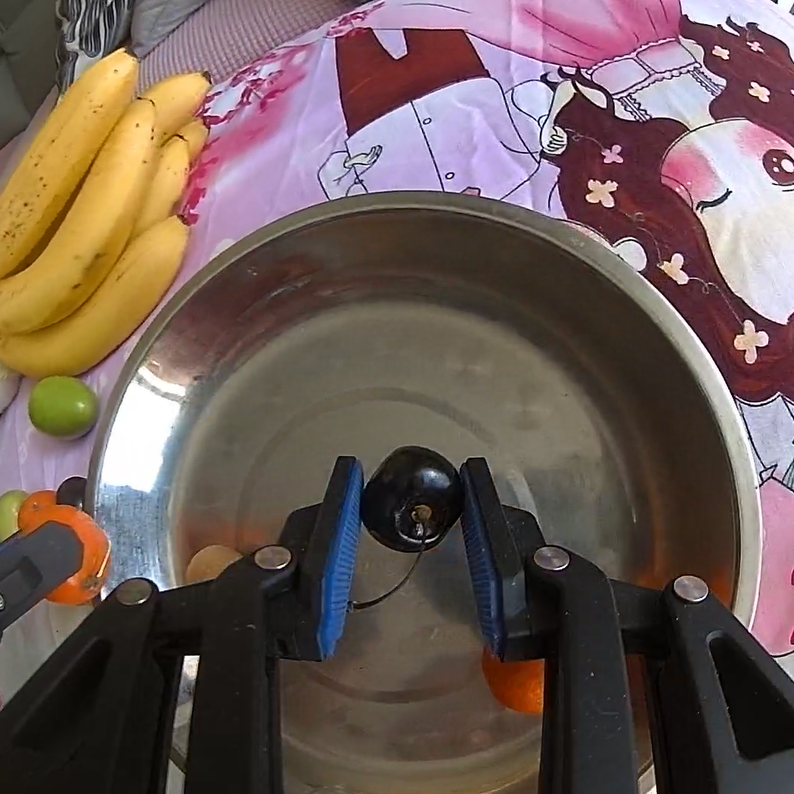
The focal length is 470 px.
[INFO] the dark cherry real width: 2.5 cm
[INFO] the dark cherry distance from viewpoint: 11.1 cm
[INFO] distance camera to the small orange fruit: 9.6 cm
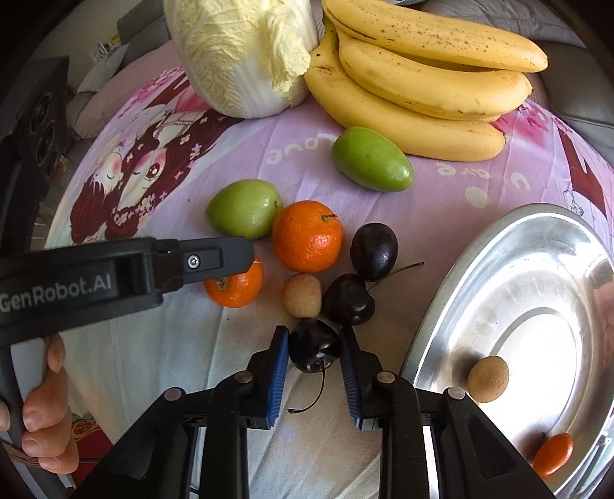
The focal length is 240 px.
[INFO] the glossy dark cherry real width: 2.7 cm
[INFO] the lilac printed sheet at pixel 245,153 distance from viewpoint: 17.4 cm
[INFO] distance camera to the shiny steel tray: 9.2 cm
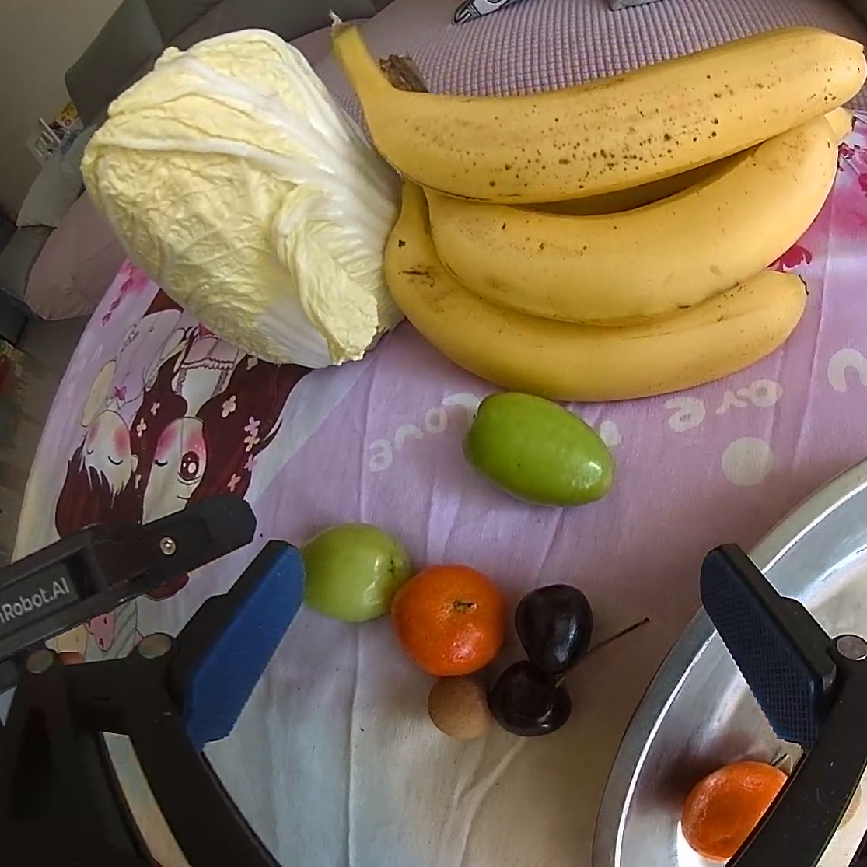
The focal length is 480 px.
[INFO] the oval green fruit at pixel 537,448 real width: 3.5 cm
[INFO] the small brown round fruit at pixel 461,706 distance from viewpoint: 14.2 cm
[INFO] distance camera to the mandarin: 14.4 cm
